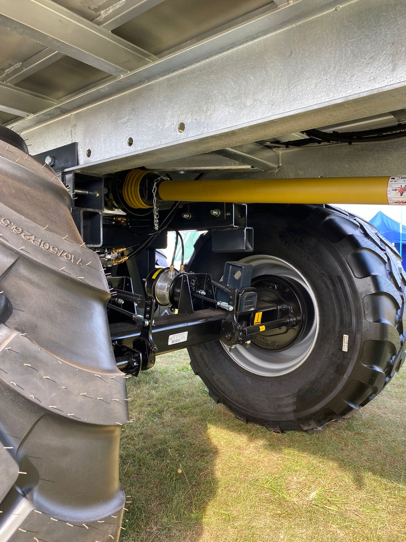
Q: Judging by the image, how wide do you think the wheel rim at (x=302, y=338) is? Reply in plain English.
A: Close to 0.69 m.
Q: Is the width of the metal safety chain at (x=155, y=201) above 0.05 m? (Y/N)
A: N
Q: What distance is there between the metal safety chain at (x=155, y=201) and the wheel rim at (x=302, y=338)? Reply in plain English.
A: It comes to 1.16 m.
